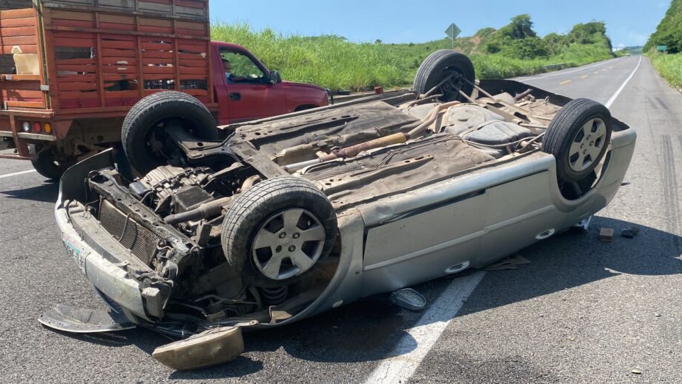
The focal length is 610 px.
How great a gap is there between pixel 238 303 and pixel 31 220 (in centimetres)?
347

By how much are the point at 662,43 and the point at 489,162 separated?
84.3 meters

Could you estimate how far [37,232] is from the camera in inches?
227

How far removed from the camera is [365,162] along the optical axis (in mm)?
4715

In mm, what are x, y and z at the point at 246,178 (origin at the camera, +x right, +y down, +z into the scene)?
(-747, -110, 4767)

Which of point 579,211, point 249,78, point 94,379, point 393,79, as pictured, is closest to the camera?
point 94,379

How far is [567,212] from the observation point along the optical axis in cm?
513

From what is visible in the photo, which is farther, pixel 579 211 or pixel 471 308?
pixel 579 211

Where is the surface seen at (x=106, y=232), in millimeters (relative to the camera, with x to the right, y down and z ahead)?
(-1645, 283, 4217)

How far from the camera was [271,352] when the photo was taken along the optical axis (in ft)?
11.7

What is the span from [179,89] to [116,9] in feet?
4.24

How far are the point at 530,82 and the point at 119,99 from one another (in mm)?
27298

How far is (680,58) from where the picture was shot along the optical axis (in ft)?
135

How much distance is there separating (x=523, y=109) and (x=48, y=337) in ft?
15.9

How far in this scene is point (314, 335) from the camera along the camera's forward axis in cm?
381

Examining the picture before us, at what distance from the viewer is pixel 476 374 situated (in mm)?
3364

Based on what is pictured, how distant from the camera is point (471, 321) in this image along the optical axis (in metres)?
4.01

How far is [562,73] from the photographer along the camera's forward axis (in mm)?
42766

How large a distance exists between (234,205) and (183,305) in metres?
0.75

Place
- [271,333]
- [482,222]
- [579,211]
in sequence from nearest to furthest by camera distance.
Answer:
[271,333] → [482,222] → [579,211]

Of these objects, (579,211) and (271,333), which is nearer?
(271,333)

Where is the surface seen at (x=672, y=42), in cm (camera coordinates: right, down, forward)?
(3460, -1557, 6389)

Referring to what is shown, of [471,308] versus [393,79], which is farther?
[393,79]
